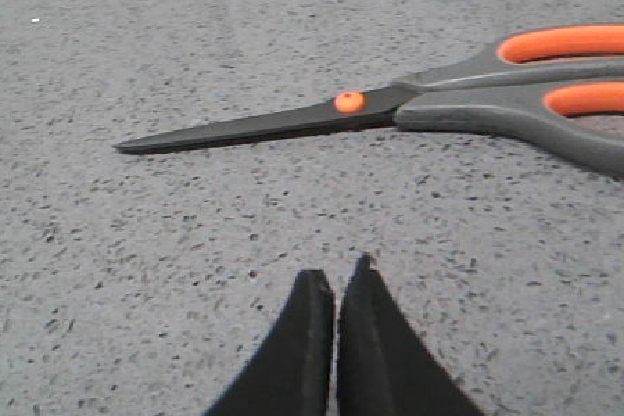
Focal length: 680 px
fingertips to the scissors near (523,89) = Right 6.2 centimeters, up 0.5 centimeters, forward 11.2 centimeters
